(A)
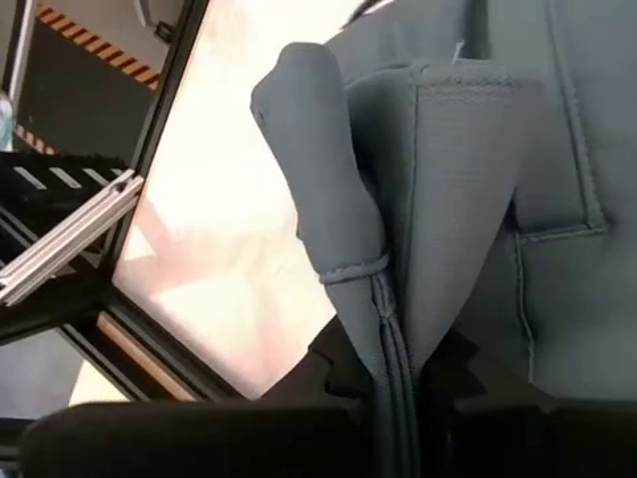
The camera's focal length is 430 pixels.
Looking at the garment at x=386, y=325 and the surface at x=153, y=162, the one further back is the surface at x=153, y=162.
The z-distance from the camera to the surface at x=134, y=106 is 151.9 cm.
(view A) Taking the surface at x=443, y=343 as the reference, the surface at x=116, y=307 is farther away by 32.7 cm.
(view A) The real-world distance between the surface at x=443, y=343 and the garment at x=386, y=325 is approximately 1.1 cm.
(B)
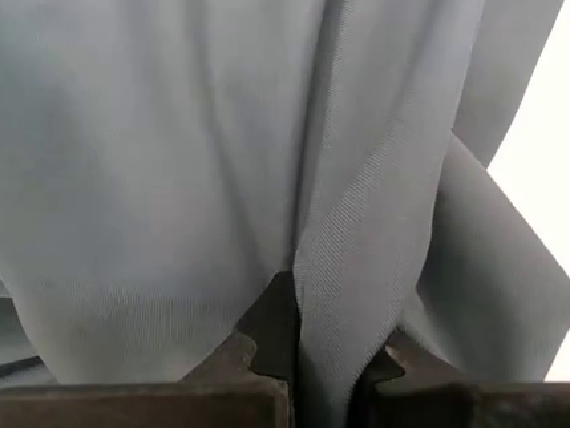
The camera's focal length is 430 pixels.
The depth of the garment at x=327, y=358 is 7.8 cm.
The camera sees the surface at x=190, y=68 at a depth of 11.2 cm.
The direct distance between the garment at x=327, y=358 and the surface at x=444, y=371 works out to 2.3 cm.
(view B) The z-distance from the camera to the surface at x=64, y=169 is 11.1 cm.
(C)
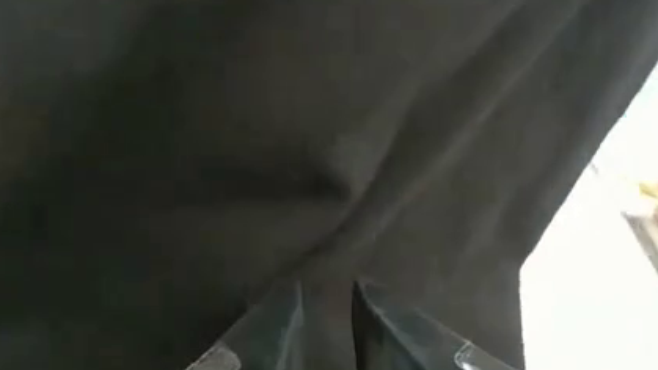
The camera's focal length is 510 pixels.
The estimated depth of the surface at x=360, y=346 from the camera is 9.6 cm.
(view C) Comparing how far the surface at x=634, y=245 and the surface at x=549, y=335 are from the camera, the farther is the surface at x=634, y=245.
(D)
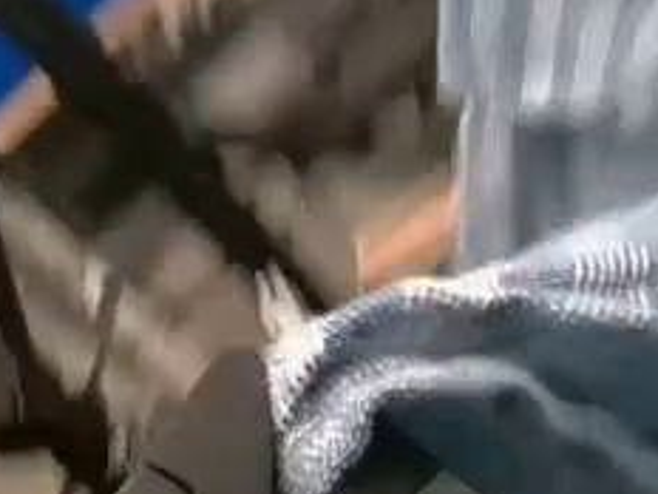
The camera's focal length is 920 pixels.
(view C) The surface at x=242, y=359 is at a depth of 6.8 cm.
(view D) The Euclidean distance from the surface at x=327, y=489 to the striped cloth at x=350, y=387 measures 1.6 cm.
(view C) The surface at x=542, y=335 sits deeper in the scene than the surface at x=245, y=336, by 21.4 cm.
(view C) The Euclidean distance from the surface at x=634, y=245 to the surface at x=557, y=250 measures 8.6 cm.
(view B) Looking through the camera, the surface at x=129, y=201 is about 11.2 cm away.
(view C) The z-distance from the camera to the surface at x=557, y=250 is 34.4 cm.
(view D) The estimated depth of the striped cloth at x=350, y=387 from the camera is 9.1 cm.
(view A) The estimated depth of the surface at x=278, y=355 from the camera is 34.4 cm.
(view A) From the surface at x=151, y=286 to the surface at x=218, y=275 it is 7.9 cm.
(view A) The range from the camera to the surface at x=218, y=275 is 36.1 cm.
